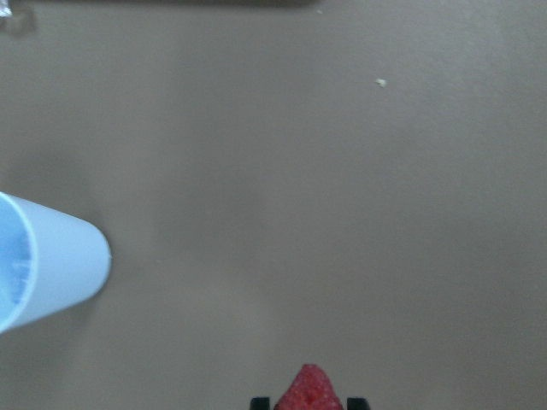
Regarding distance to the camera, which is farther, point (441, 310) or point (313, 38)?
point (313, 38)

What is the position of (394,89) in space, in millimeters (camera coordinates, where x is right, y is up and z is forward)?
(82, 78, 271)

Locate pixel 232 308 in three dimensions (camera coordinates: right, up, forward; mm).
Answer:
(-29, -72, 271)

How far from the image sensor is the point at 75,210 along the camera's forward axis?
0.301 metres

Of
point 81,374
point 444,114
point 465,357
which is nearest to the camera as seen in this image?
point 465,357

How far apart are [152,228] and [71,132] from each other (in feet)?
0.343

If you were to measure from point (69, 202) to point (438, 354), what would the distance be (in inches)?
11.10

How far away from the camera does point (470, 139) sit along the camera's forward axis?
0.846 feet

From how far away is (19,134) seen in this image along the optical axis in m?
0.318

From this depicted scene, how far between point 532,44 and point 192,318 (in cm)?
29.2

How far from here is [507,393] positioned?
236 mm

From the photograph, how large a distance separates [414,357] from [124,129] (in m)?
0.260

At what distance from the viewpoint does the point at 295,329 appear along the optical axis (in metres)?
0.262

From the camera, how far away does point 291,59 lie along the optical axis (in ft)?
0.939

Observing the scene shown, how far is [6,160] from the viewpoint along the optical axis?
1.041 feet

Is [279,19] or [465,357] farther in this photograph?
[279,19]

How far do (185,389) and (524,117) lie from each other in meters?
0.287

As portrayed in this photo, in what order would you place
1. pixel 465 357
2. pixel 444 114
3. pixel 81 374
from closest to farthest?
pixel 465 357 → pixel 444 114 → pixel 81 374

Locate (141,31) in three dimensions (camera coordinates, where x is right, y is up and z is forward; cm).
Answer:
(-10.5, 13.6, 31.1)

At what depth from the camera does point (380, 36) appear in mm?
277

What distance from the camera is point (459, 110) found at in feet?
0.858

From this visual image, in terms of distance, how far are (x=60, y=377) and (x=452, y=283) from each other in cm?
28.1
